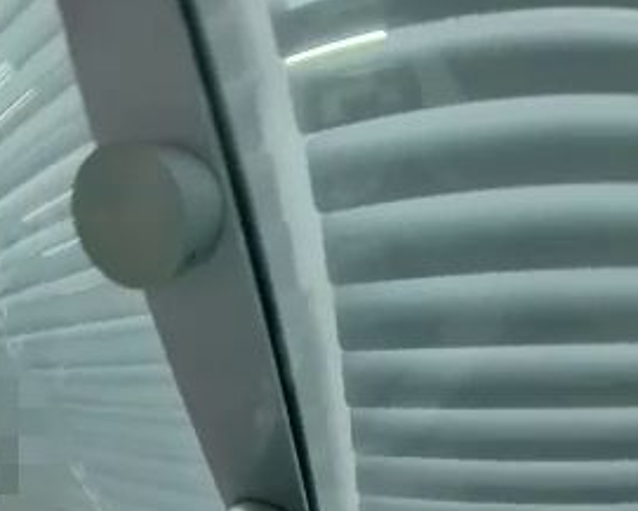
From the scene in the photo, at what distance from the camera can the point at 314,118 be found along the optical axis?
0.10 m

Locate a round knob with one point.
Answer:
(147, 208)

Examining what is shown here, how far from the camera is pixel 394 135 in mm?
97

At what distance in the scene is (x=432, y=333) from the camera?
0.335ft

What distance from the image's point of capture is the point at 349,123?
0.10 m

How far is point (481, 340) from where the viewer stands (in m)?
0.11
